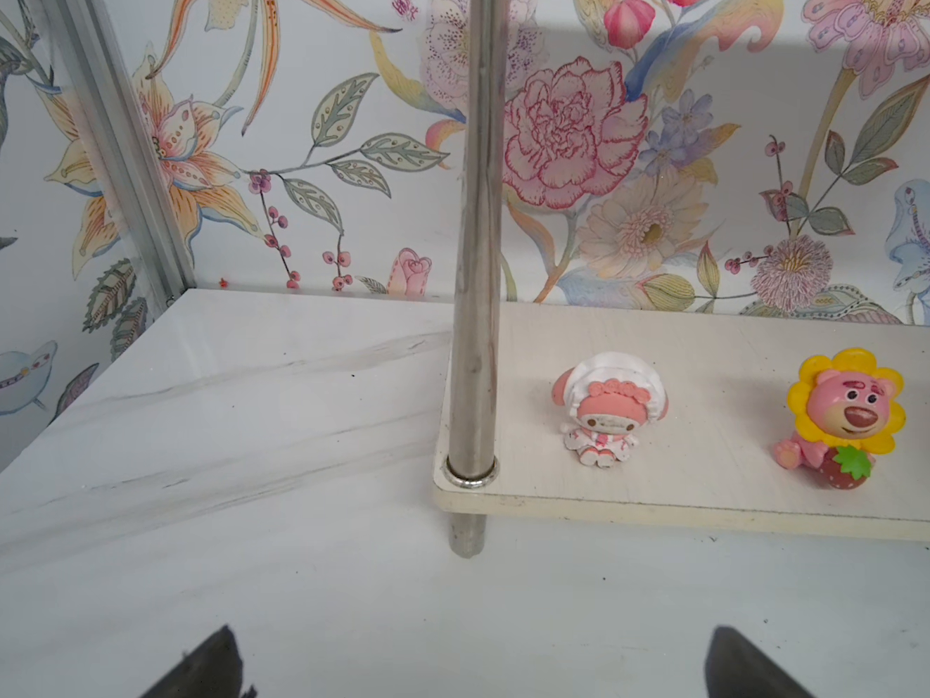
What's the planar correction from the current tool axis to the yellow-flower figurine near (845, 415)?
It's 18.9 cm right and 3.3 cm down in the gripper's frame.
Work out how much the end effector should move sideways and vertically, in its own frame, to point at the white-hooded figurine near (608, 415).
The alignment correction needed for the white-hooded figurine near (608, 415) in the gripper's own frame is 6.7 cm right and 3.1 cm down.
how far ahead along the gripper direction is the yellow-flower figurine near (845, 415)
14.8 cm or so.
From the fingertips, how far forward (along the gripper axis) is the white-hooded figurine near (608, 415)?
14.6 cm in the pointing direction.
